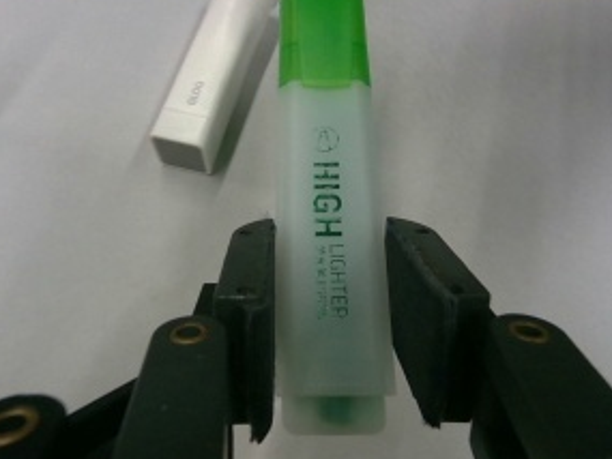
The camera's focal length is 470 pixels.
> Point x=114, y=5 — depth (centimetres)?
That's 20 centimetres.
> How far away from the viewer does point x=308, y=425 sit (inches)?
That's 3 inches.
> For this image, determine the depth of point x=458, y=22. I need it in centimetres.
Close to 21 centimetres.
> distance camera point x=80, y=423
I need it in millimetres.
62 millimetres.
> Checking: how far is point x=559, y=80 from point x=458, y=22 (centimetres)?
It's about 5 centimetres.
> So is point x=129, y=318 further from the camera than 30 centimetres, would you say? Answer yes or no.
no
